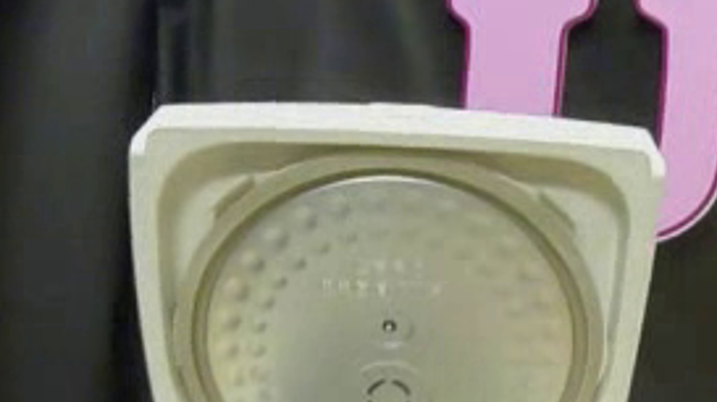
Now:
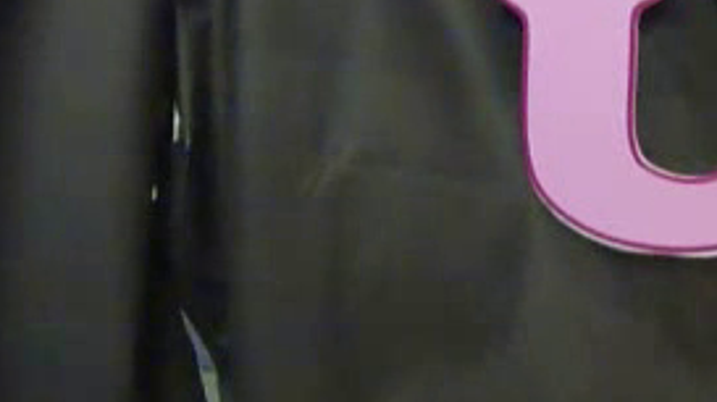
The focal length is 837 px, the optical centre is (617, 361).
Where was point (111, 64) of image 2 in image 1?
[99, 63]
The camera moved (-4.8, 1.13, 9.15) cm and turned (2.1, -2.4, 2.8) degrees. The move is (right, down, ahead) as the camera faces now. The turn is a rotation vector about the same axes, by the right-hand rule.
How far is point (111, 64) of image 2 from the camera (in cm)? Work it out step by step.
Match in image 1: (99, 63)
Lens distortion: too large to triangulate
Estimated depth ≈ 53.7 cm
